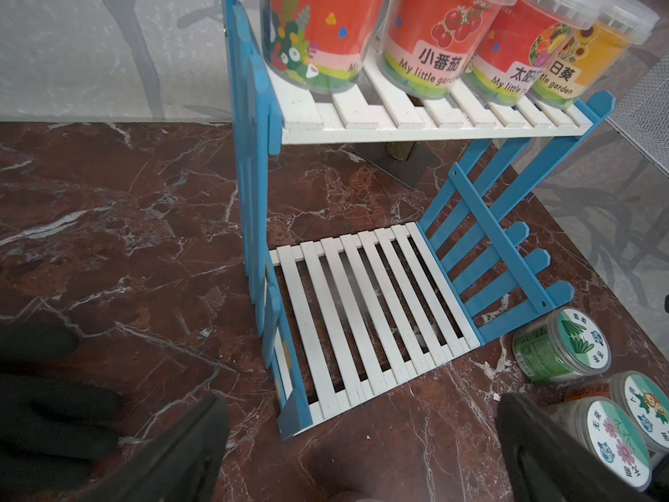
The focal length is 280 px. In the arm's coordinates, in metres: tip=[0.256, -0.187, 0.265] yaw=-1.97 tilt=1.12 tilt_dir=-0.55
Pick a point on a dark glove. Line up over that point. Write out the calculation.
Dark glove: at (27, 390)
Where the gripper would land: (290, 449)
Offset right in the picture: about -0.231 m
Offset up in the picture: about 0.035 m
Picture right, in the arm's axes = (cos(yaw), sin(yaw)) = (cos(-1.97), sin(-1.97)) = (-0.389, -0.921)
Picture up, in the arm's axes = (-sin(yaw), cos(yaw)) = (0.921, -0.389)
Move = offset right * picture right + offset up * picture up = -0.231 * (-0.389, -0.921) + 0.035 * (0.921, -0.389) = (0.122, 0.199) m
New position = tip + move = (0.256, -0.187) + (0.122, 0.199) = (0.378, 0.012) m
Distance to move = sqrt(0.122^2 + 0.199^2) = 0.233 m
Lined up before the move (within 0.02 m)? 0.233 >= 0.02, so no
